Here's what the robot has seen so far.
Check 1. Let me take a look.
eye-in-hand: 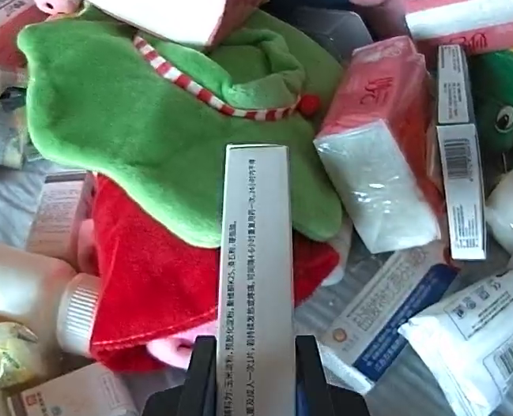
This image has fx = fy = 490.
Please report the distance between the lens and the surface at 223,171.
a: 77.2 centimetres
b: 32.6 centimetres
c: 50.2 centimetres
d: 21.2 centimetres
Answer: d: 21.2 centimetres
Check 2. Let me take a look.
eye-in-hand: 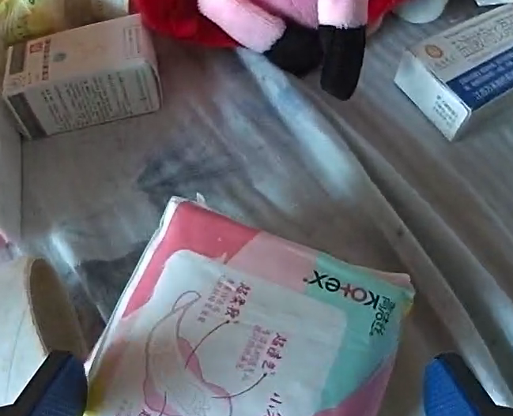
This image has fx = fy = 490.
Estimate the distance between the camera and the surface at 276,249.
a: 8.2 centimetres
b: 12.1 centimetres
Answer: b: 12.1 centimetres
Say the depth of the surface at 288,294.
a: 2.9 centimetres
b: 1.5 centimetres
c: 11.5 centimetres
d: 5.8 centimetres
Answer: c: 11.5 centimetres
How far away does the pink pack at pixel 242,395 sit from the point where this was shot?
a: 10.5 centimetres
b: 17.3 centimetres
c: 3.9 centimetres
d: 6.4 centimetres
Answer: a: 10.5 centimetres
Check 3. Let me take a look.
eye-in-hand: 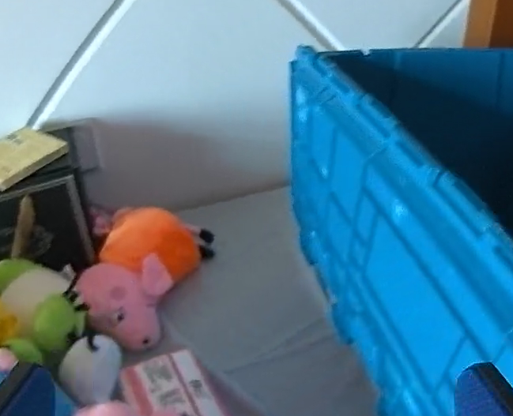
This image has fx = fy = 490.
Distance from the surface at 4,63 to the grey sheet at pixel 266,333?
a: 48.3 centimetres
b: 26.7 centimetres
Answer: a: 48.3 centimetres
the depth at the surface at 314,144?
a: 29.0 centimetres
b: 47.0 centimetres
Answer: b: 47.0 centimetres
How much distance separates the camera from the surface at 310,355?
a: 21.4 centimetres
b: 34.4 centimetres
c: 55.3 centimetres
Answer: c: 55.3 centimetres
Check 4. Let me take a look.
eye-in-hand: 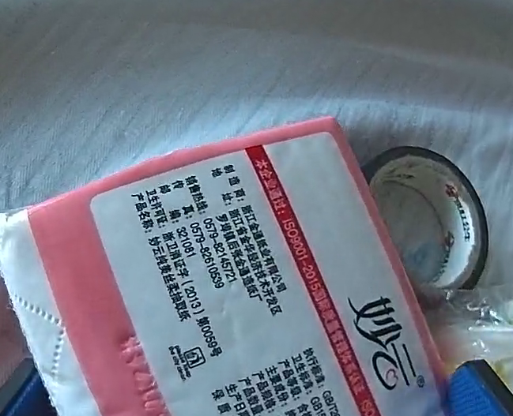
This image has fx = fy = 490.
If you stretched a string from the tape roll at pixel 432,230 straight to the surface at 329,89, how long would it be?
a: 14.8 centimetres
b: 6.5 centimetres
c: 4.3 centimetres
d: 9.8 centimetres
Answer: b: 6.5 centimetres
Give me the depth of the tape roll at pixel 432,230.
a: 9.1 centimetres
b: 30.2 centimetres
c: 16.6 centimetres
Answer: c: 16.6 centimetres
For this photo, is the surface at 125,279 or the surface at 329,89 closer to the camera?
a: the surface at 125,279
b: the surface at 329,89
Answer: a: the surface at 125,279
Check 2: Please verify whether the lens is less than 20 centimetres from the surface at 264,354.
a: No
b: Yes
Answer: b: Yes
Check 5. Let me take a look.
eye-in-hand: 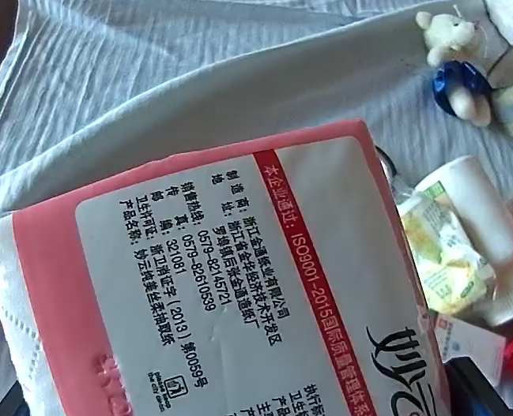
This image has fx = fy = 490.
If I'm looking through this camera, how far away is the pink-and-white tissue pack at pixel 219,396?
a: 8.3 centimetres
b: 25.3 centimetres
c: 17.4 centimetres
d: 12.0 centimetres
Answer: a: 8.3 centimetres
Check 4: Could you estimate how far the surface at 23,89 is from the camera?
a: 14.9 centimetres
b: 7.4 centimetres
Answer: a: 14.9 centimetres
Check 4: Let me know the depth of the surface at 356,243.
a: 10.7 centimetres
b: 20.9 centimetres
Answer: a: 10.7 centimetres
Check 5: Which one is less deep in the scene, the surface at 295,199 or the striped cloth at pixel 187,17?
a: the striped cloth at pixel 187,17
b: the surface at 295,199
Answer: b: the surface at 295,199
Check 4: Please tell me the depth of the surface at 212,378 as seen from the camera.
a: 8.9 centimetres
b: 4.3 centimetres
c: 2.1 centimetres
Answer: a: 8.9 centimetres
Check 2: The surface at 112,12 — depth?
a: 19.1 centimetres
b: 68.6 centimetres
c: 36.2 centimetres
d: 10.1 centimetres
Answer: a: 19.1 centimetres
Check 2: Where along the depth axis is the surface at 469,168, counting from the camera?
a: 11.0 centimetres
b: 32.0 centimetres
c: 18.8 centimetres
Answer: c: 18.8 centimetres
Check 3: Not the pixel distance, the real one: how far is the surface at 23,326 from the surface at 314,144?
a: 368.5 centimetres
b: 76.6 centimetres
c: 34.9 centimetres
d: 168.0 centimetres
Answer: c: 34.9 centimetres
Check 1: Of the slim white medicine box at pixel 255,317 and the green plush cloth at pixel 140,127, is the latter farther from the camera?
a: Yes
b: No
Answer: a: Yes
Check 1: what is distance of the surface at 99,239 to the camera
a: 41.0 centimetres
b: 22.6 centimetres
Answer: b: 22.6 centimetres
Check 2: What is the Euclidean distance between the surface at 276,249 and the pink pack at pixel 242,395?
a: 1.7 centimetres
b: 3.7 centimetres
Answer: b: 3.7 centimetres
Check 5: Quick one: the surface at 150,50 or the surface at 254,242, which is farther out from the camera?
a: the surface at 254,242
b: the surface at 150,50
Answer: b: the surface at 150,50
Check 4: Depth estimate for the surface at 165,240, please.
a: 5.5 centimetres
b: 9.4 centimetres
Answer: b: 9.4 centimetres
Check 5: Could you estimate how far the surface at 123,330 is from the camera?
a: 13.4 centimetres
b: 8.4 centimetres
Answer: b: 8.4 centimetres
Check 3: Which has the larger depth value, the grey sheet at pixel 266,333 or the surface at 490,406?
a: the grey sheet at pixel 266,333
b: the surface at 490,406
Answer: a: the grey sheet at pixel 266,333
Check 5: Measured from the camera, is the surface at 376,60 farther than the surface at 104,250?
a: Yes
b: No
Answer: a: Yes
